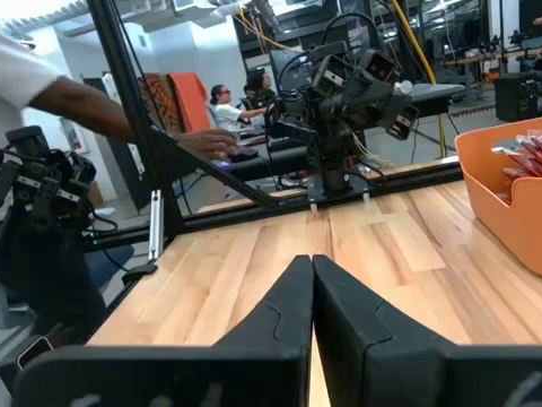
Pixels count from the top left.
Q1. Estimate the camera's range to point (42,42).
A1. Around 430.6 cm.

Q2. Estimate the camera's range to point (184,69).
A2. Around 478.9 cm.

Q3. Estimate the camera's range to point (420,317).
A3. Around 37.1 cm.

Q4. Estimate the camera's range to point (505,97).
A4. Around 391.0 cm.

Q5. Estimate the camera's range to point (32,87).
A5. Around 73.0 cm.

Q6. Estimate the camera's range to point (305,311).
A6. Around 7.1 cm.

